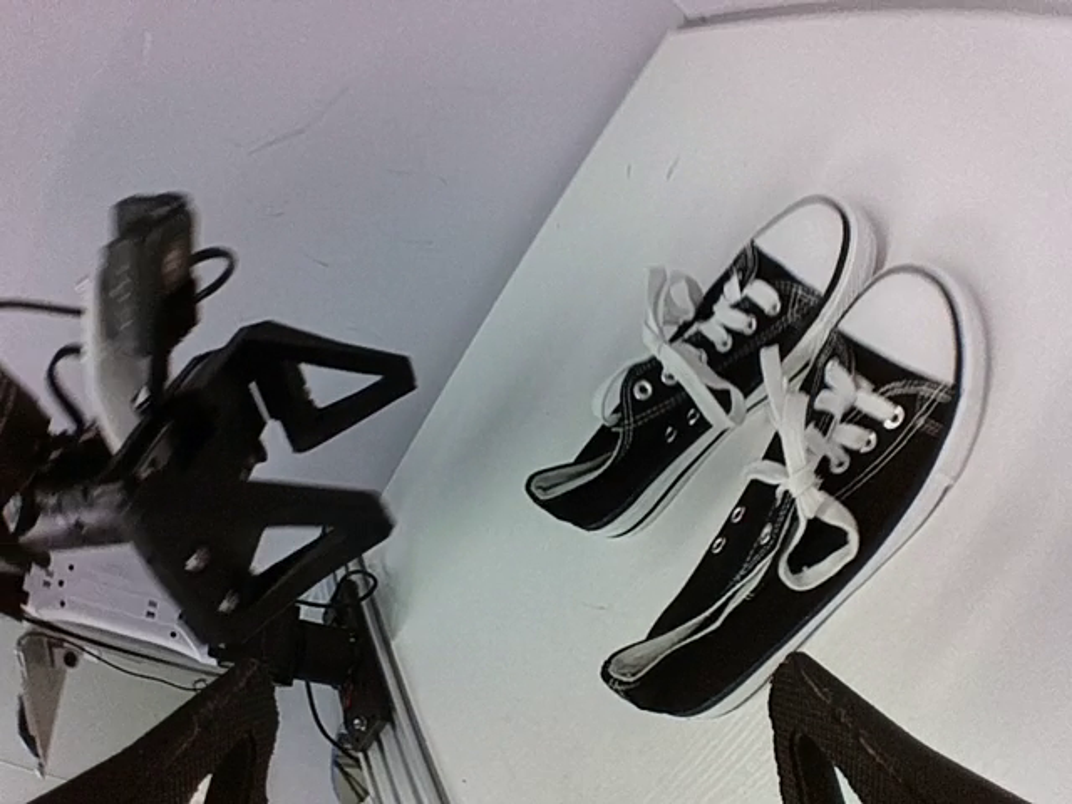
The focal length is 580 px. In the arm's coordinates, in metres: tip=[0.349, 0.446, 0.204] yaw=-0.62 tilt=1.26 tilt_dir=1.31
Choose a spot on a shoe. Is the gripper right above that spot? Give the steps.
Shoe: pixel (672, 402)
Going straight down, the gripper lands at: (865, 696)
Offset right in the image ~ -0.049 m
Offset up in the image ~ 0.164 m
Image right, in the arm's axes = (cos(yaw), sin(yaw)) = (cos(-0.62), sin(-0.62)) = (0.814, -0.581)
Image up, in the arm's axes = (-sin(yaw), cos(yaw)) = (0.581, 0.814)
Move = offset right * image right + offset up * image up = -0.049 * (0.814, -0.581) + 0.164 * (0.581, 0.814) = (0.055, 0.162) m
Goal = tip + move = (0.349, 0.446) + (0.055, 0.162) = (0.404, 0.608) m
Distance to move = sqrt(0.055**2 + 0.162**2) = 0.171 m
Lined up (within 0.02 m)? 0.171 >= 0.02, so no
